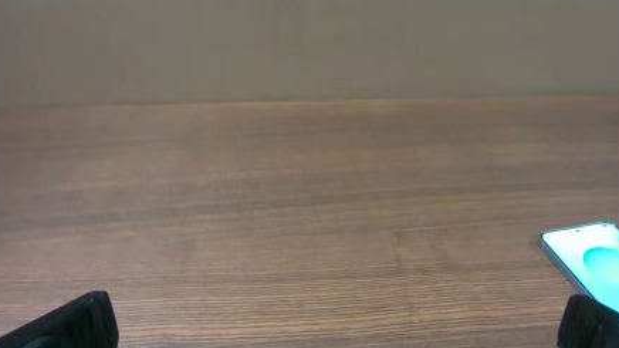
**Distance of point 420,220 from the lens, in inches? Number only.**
15.5

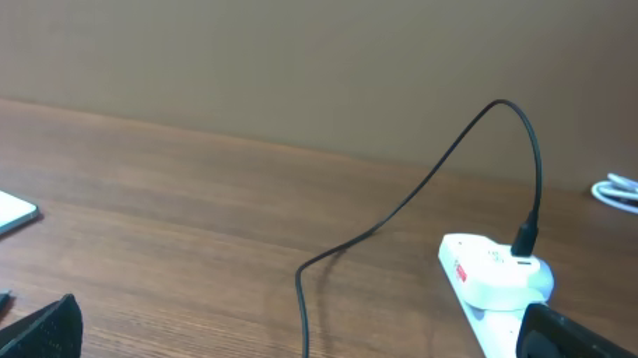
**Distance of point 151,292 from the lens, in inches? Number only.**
13.7

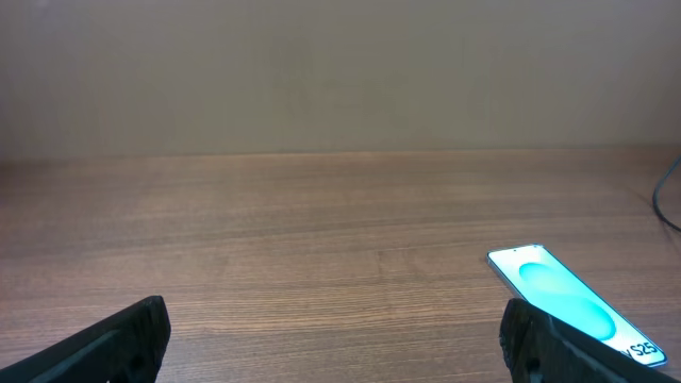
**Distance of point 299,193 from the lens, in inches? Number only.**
19.5

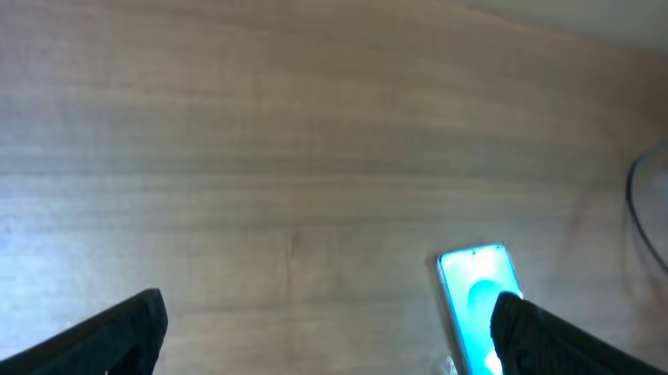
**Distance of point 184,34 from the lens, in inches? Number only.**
10.9

